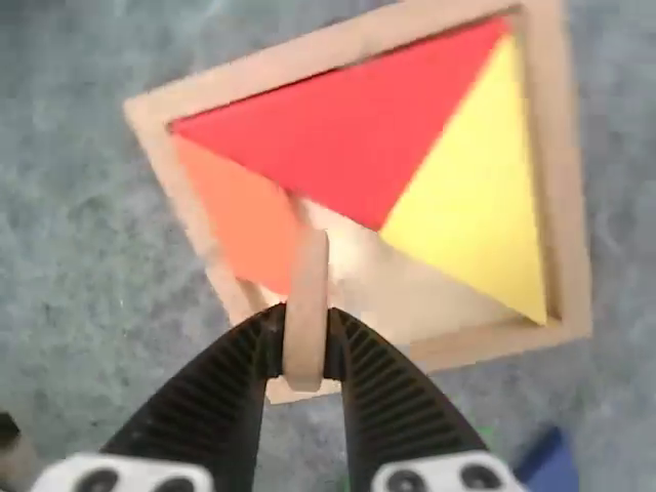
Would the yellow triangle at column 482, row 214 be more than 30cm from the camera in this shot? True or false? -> false
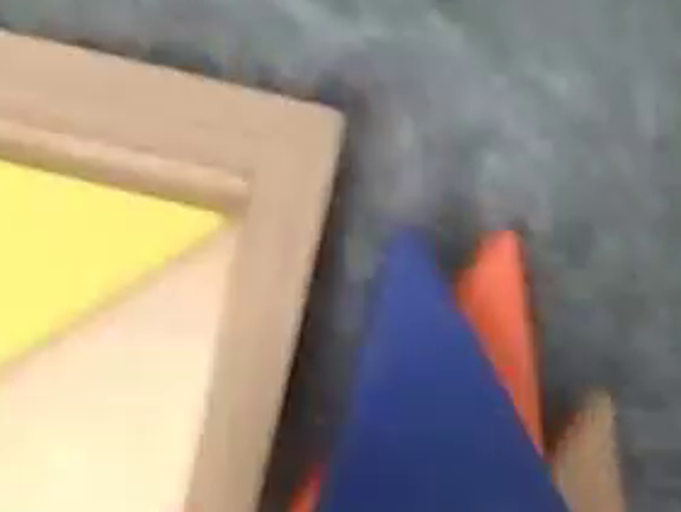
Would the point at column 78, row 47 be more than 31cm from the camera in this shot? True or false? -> false
